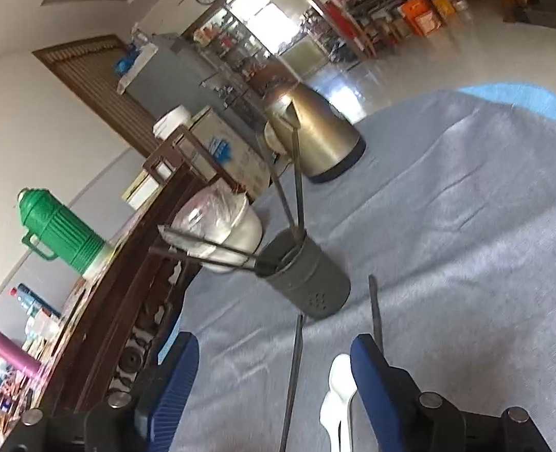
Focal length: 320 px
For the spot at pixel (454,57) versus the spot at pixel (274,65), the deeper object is the spot at pixel (274,65).
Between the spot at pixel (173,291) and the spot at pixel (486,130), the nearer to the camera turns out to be the spot at pixel (486,130).
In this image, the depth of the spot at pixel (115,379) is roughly 518 mm.
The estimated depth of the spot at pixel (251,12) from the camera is 3861 mm.
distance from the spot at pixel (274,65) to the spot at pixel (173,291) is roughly 4258 mm
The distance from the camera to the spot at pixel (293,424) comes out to 298 mm.
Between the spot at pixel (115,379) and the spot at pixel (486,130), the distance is 802 mm.
